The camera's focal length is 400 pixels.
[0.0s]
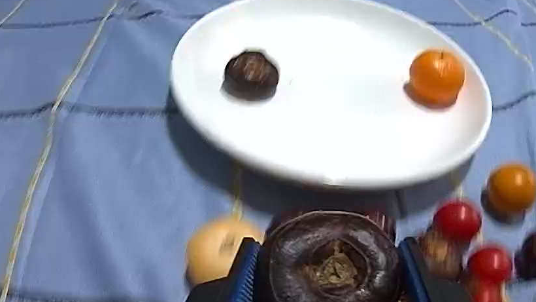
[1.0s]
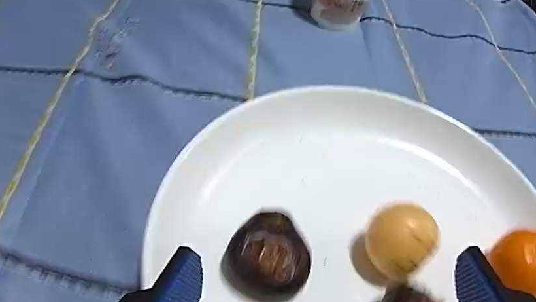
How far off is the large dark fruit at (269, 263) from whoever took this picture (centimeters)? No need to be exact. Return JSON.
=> {"answer_cm": 19}
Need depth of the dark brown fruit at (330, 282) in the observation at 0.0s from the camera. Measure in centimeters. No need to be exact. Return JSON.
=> {"answer_cm": 10}
